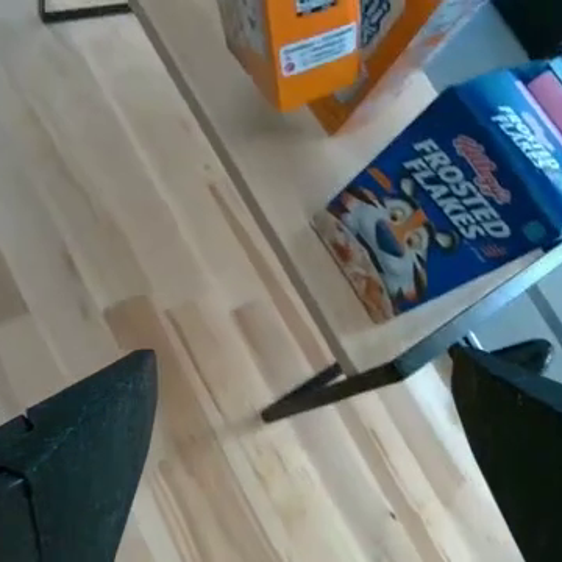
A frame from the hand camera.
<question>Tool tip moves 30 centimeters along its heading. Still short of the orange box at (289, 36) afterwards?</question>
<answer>No.</answer>
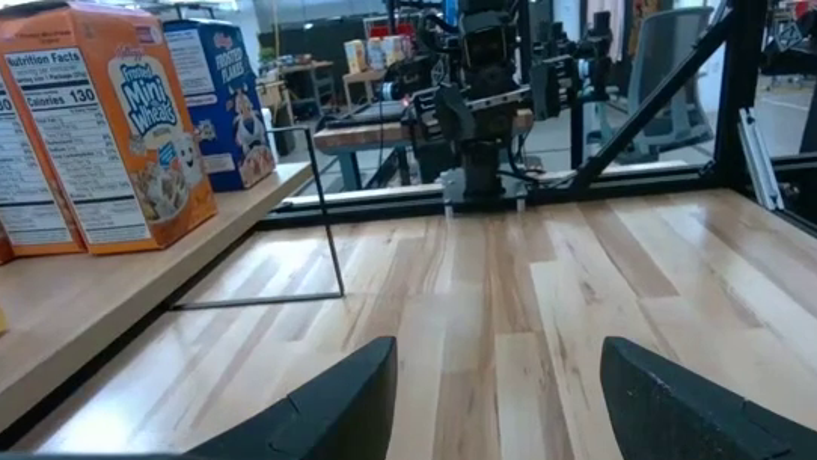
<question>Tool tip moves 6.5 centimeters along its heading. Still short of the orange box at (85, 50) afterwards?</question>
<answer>Yes.</answer>
